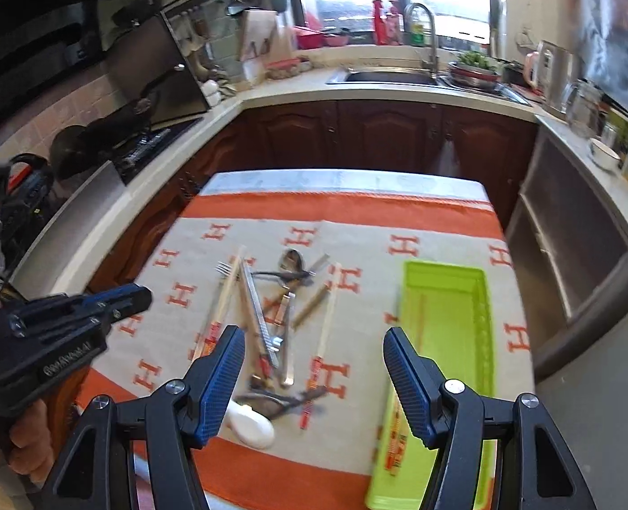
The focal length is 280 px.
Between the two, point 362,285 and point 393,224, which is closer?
point 362,285

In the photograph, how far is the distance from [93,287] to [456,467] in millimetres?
613

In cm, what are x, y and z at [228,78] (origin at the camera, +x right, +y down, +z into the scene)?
(-36.4, -75.6, 95.3)

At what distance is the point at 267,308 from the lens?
0.378m

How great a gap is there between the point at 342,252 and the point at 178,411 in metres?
0.377

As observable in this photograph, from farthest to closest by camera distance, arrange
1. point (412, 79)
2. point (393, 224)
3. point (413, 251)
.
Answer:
point (412, 79), point (393, 224), point (413, 251)

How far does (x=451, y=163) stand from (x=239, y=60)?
91.2 centimetres

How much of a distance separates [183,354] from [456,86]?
1149mm

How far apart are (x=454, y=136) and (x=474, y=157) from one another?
118mm

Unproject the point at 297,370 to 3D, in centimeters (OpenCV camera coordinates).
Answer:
(-2.1, 14.0, 31.1)

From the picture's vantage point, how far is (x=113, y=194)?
49.3cm

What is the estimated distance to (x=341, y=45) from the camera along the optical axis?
1.090 m

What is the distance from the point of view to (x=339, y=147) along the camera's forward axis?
0.958 meters

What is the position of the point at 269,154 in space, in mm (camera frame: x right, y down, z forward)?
(-177, -403, 1039)

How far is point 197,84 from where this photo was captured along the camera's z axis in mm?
745

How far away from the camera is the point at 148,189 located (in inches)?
21.14

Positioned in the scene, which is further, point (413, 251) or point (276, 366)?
point (413, 251)

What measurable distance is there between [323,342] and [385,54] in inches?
53.84

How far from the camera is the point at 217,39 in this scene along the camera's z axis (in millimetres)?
817

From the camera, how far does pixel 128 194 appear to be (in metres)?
0.512

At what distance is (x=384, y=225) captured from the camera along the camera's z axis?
46.3 centimetres

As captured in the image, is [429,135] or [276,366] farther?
[429,135]

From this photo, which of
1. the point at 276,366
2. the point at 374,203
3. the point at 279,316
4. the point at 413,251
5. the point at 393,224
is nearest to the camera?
the point at 276,366
